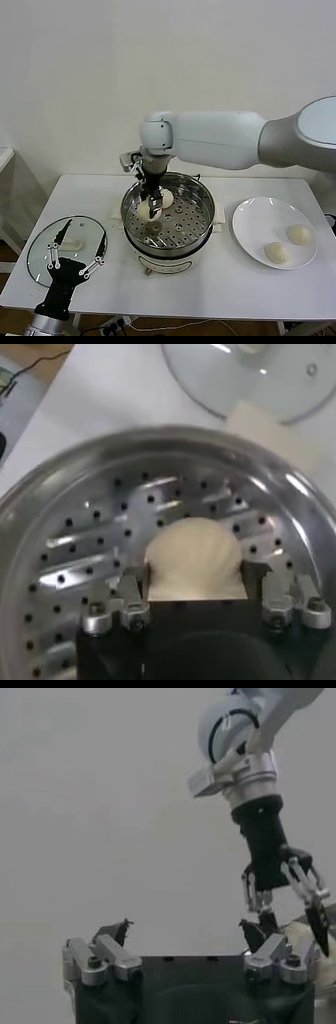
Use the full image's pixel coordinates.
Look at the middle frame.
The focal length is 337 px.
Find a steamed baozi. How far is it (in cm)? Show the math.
Position in the image: (192, 561)
Edge pixels: (144, 561), (241, 556)
Span in the image = √((241 − 144)² + (561 − 556)²) = 97 px
Actual span ≈ 6.8 cm
Distance from the camera = focal length × actual span ÷ span in the image = 337 × 6.8 ÷ 97 = 23.6 cm
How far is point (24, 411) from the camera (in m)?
0.949
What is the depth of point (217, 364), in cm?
45.8
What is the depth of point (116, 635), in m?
0.145
